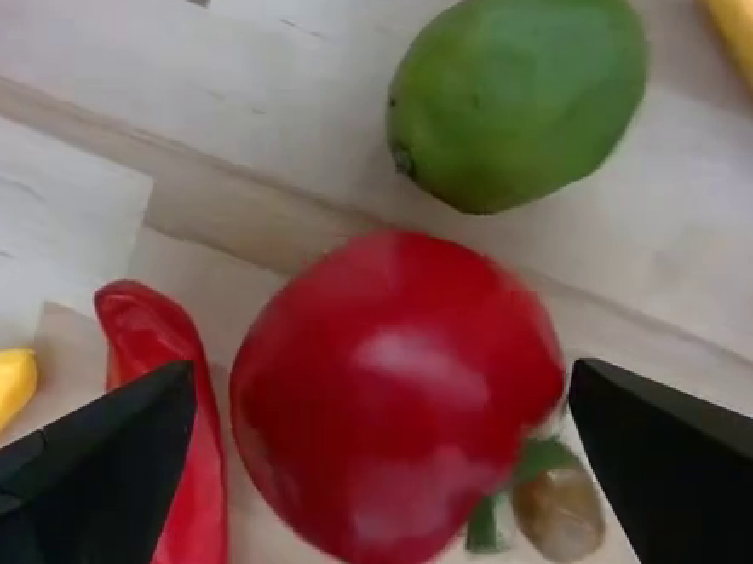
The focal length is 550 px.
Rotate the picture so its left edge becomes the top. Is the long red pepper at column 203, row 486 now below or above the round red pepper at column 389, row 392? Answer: above
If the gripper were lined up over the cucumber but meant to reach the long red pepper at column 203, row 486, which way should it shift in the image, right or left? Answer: left
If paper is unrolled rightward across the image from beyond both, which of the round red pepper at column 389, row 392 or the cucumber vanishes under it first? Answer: the round red pepper
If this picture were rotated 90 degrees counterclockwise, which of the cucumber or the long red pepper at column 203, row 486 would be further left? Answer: the cucumber
